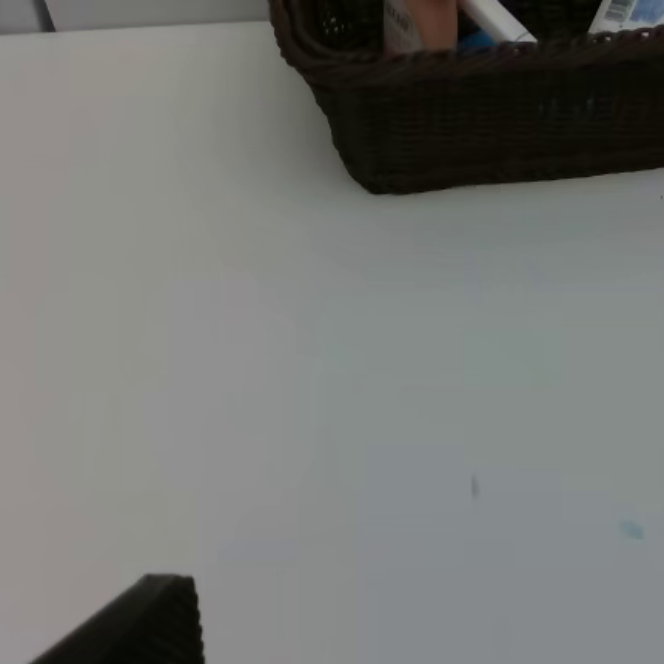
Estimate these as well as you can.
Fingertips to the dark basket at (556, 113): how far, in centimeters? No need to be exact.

About 38 cm from the dark basket at (556, 113).

